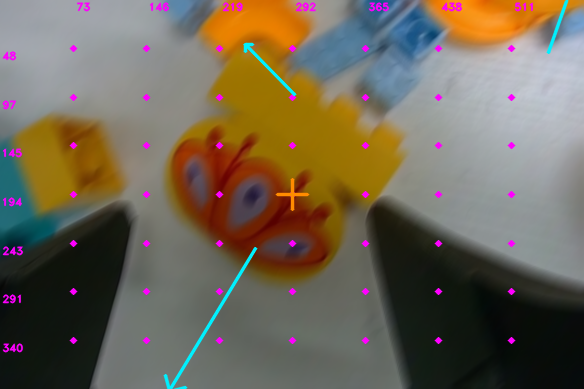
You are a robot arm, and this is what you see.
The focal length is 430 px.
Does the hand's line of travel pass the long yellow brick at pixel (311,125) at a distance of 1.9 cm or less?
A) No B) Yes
A
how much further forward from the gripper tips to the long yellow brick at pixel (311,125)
1.3 cm.
